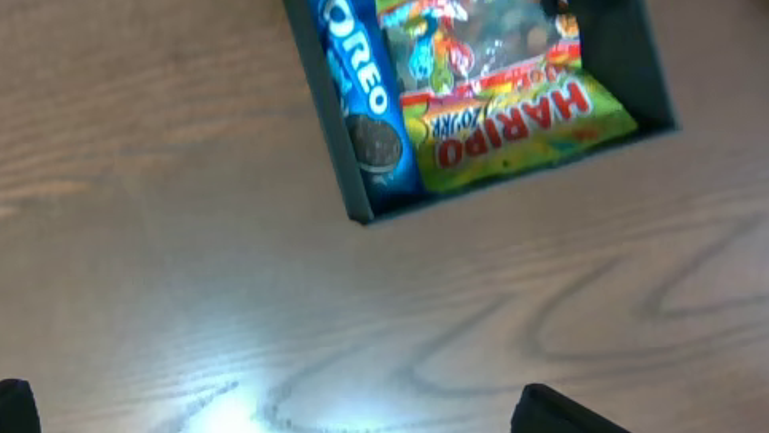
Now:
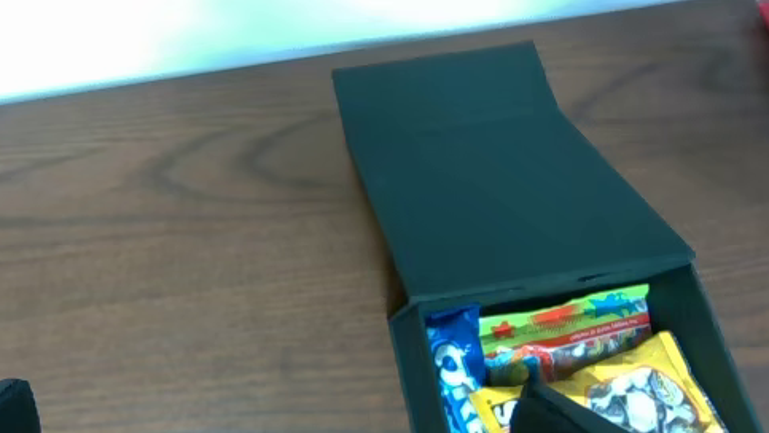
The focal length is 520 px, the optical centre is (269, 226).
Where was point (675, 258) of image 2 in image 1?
out of view
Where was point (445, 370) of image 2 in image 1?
[333, 22]
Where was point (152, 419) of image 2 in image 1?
[55, 132]
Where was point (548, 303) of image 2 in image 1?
out of view
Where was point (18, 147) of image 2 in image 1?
out of view
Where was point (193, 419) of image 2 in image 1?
[95, 125]
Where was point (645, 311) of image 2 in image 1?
out of view
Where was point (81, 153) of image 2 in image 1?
out of view
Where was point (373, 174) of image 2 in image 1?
out of view
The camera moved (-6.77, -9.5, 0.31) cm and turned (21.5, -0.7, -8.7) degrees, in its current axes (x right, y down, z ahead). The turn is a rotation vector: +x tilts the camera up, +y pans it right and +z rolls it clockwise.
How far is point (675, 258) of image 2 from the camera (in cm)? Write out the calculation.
Same point in image 1: out of view, so can't triangulate
Estimated depth ~ 35.1 cm
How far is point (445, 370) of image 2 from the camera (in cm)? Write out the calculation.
Same point in image 1: (333, 22)
Lens distortion: small
Without the rotation = (333, 22) rotated by (-21.5, 0.7, 8.7) degrees = (349, 237)
Shift in y = 237 - 370 = -133 px
Pixels from centre = 237 - 226 = 11 px
Depth = (focal length * move down - pixels from centre * move ahead) / shift = (520 * (-9.5) - 11 * 0.31) / (-133) = (-4940 - 3.41) / (-133) = -4943.41 / (-133) = 37.2 cm
